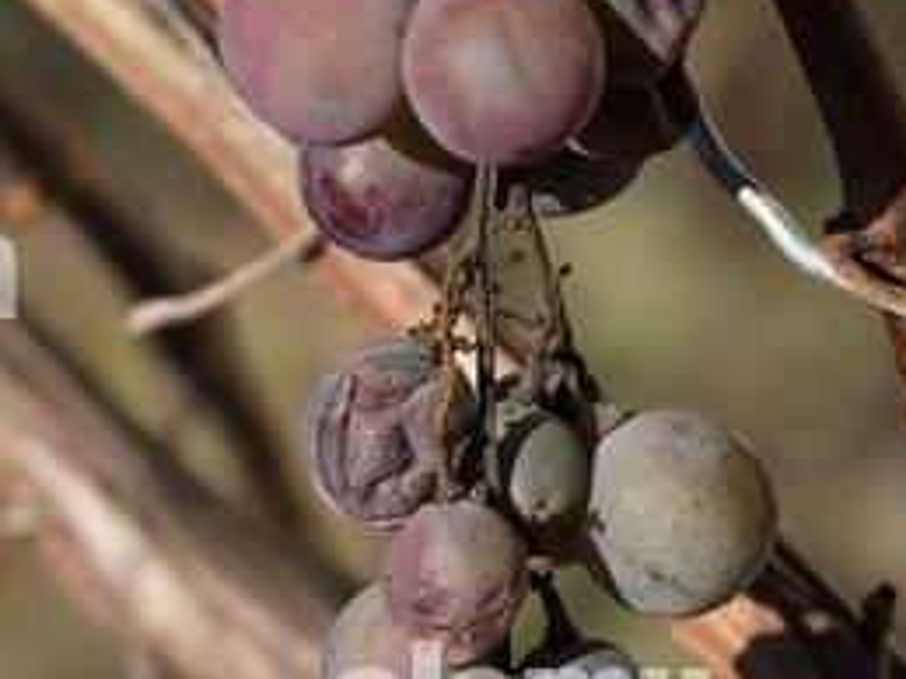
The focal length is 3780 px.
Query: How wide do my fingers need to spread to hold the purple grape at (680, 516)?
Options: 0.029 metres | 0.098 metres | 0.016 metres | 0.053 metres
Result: 0.016 metres
